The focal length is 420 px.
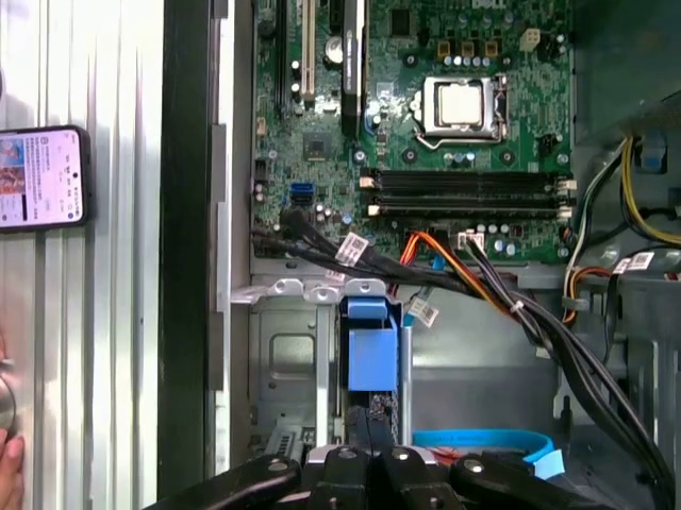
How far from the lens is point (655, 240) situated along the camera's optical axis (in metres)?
0.287

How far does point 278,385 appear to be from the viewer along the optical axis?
332 mm

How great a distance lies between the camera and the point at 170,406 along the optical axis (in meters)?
0.162

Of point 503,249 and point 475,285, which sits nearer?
point 475,285

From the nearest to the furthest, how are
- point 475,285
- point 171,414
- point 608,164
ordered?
point 171,414 → point 475,285 → point 608,164

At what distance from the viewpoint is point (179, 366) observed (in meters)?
0.163

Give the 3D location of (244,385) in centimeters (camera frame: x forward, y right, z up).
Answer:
(31.1, -7.0, -9.2)

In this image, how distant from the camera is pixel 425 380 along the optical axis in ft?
1.106

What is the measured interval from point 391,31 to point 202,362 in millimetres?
284

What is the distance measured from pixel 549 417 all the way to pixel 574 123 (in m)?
0.236

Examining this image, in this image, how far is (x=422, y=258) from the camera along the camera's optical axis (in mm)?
301

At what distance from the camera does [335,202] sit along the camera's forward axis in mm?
320

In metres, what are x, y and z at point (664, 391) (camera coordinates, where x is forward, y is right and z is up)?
(0.229, 0.179, -0.072)

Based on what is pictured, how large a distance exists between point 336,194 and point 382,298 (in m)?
0.154

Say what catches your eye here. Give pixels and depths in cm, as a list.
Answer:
- phone [37, 175]: 32.5 cm

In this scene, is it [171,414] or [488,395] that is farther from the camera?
[488,395]

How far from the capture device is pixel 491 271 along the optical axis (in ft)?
0.895

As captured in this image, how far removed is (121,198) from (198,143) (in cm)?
21.2
